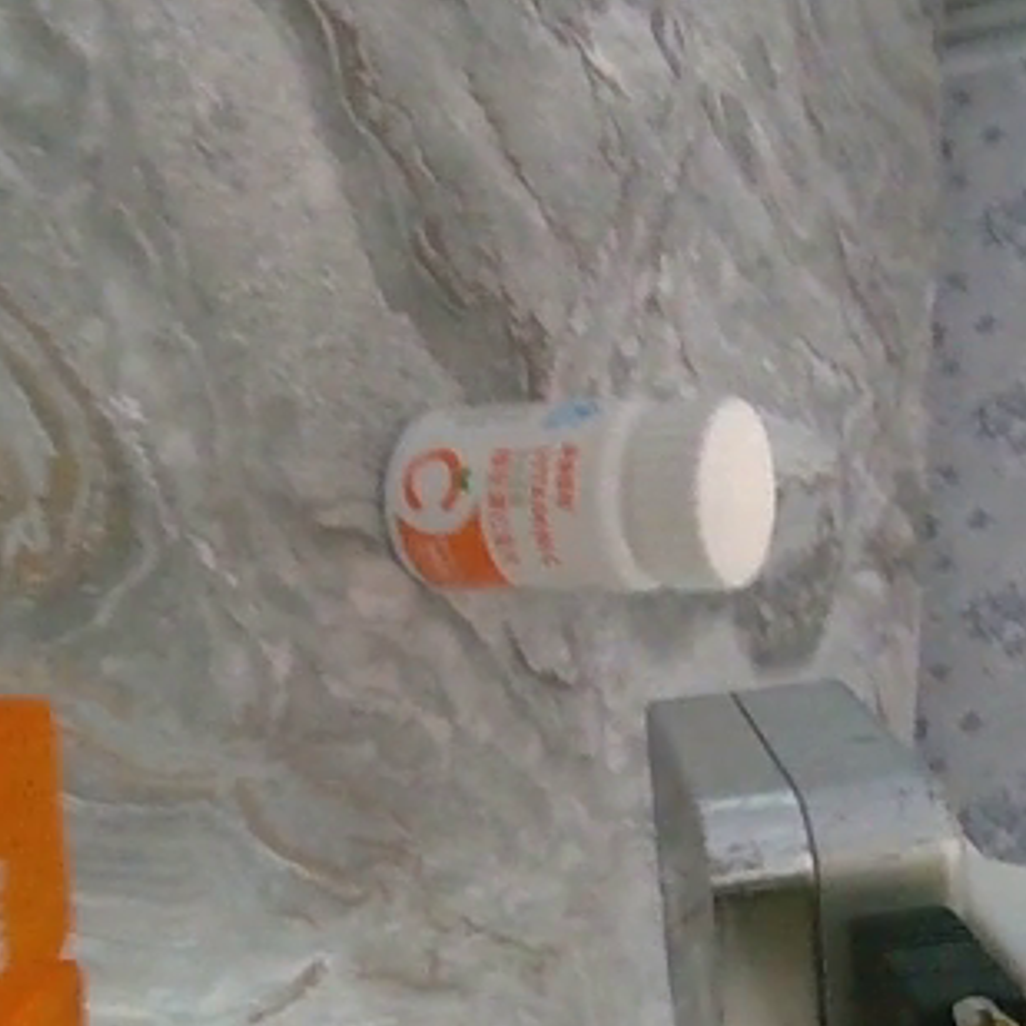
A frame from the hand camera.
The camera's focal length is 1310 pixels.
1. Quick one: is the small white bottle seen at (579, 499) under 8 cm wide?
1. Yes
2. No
1. Yes
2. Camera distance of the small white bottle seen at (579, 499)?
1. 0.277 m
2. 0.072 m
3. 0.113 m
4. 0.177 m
1. 0.277 m
